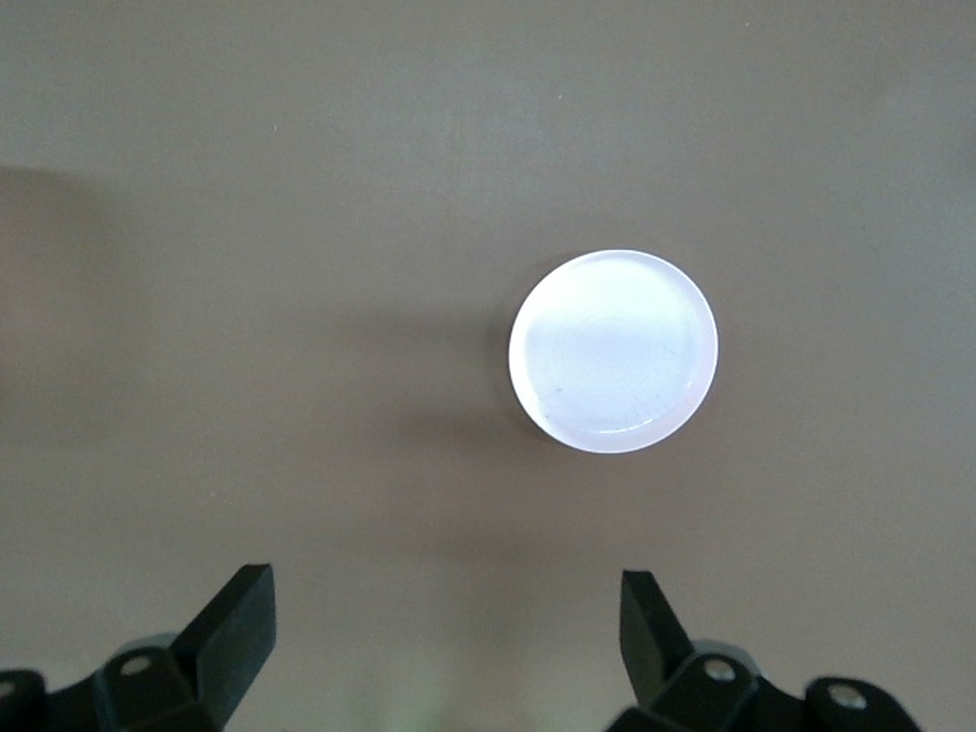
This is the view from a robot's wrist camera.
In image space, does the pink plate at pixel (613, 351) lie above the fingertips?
Yes.
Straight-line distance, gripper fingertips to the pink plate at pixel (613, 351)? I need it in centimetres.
Roughly 39.8 cm.
